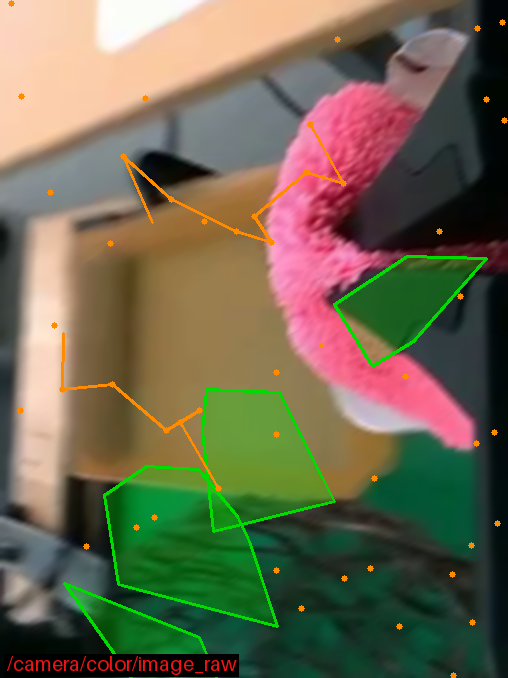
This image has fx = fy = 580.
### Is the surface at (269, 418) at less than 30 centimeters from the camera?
no

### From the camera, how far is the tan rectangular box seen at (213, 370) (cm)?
~43.9 centimeters

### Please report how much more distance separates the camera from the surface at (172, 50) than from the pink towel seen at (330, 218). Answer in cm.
~37.8 centimeters

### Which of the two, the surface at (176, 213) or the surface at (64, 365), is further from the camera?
the surface at (64, 365)

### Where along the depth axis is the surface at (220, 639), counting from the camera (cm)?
~40.6 centimeters

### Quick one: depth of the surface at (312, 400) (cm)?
~37.8 centimeters

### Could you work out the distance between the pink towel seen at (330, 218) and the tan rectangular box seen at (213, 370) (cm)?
~34.9 centimeters

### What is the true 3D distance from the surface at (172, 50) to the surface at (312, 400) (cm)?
~31.3 centimeters

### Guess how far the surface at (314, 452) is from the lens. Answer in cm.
~37.5 centimeters

